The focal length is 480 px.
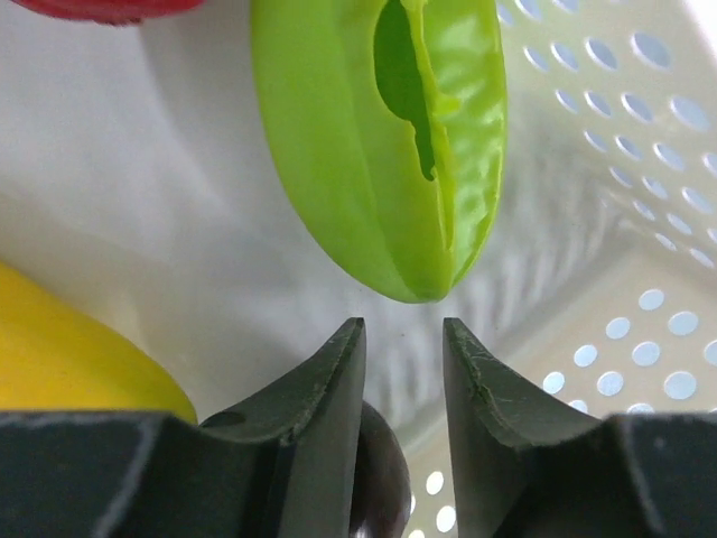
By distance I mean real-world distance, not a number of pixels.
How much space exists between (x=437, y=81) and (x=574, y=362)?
0.117 m

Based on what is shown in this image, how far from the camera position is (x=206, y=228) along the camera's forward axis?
0.157 meters

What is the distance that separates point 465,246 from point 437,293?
0.046 ft

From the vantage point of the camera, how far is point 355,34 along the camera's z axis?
8.9 centimetres

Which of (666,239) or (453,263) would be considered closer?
(453,263)

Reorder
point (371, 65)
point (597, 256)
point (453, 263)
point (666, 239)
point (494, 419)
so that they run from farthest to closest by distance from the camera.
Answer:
point (597, 256) → point (666, 239) → point (453, 263) → point (371, 65) → point (494, 419)

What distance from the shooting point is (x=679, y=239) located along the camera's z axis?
136mm

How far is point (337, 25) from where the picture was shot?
0.292 feet

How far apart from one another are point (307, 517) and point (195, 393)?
0.127m

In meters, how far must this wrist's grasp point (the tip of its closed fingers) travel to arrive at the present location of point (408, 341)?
0.032

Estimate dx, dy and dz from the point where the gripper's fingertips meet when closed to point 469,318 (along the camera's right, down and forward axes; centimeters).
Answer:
(2.8, -0.1, 2.8)

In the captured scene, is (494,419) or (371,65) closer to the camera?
(494,419)

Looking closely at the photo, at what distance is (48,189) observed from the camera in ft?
0.491

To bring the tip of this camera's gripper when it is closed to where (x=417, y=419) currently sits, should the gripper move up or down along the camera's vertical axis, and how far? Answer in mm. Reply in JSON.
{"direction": "down", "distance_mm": 42}

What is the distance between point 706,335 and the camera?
0.133 m

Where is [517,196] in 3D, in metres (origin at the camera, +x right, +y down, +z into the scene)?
(0.054, -0.024, 0.158)

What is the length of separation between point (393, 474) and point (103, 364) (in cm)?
8.7

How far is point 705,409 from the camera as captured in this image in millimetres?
123

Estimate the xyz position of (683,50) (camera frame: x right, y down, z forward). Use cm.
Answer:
(5.4, -3.6, 7.4)

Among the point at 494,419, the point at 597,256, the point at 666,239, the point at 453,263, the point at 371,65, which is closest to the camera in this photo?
the point at 494,419

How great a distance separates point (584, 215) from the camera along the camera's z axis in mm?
163

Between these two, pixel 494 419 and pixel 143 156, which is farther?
pixel 143 156

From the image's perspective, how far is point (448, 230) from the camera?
4.31 inches

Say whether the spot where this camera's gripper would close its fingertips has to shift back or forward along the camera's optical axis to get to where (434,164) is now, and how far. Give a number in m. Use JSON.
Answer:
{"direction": "back", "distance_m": 0.045}

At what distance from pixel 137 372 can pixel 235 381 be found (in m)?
0.043

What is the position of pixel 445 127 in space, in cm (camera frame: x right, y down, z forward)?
(1.9, -3.0, 10.1)

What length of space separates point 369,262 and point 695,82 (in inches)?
2.94
